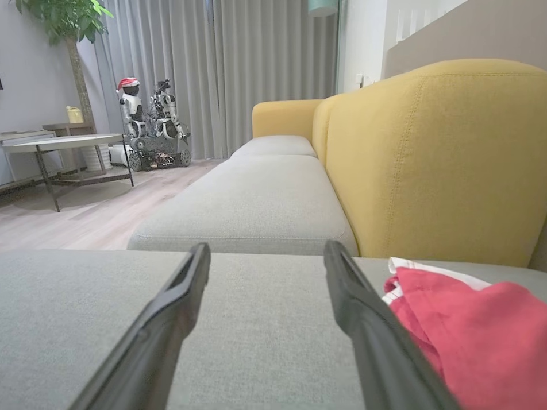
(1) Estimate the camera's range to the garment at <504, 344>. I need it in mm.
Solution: about 175 mm
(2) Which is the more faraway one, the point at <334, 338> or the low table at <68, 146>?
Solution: the low table at <68, 146>
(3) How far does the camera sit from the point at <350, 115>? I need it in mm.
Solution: about 918 mm
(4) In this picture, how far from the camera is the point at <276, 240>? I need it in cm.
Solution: about 62.5 cm
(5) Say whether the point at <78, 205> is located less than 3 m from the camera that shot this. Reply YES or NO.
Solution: YES
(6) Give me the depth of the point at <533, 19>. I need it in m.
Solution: about 0.596 m
